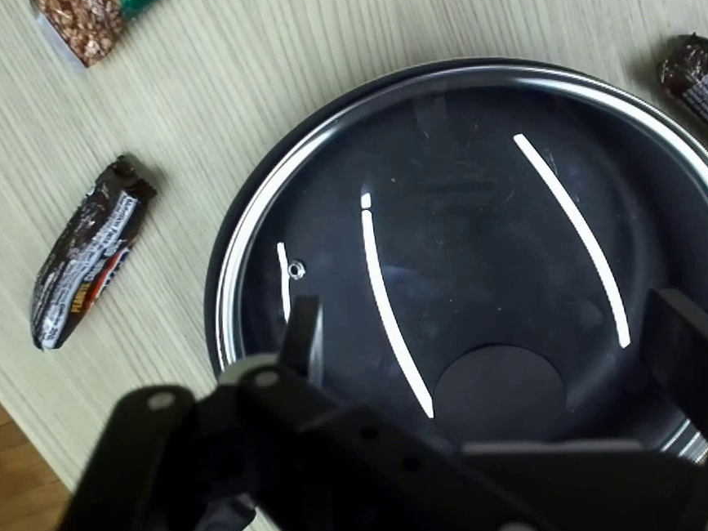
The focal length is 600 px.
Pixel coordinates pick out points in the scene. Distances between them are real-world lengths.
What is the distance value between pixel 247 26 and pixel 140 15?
56 millimetres

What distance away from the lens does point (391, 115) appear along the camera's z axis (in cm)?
32.5

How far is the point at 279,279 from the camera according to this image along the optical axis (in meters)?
0.363

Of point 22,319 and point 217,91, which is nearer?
point 217,91

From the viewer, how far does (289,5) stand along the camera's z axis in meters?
0.309

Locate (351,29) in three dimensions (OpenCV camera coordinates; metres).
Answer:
(-0.001, -0.126, 0.314)

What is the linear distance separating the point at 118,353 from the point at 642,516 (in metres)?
0.369

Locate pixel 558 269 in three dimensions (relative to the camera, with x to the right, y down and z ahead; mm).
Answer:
(126, 2, 362)

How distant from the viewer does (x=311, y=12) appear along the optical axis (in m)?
0.311

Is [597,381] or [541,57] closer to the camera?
[541,57]

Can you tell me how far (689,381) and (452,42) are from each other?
23.4 cm

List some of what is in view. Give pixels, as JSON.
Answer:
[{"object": "glass lid", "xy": [463, 240]}]

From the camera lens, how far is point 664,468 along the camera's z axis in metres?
0.089

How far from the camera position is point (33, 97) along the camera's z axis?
33.0cm

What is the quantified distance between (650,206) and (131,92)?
295 millimetres

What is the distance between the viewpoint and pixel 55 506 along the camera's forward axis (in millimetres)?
1440

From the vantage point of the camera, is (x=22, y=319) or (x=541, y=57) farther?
(x=22, y=319)

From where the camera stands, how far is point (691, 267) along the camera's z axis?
1.060 ft
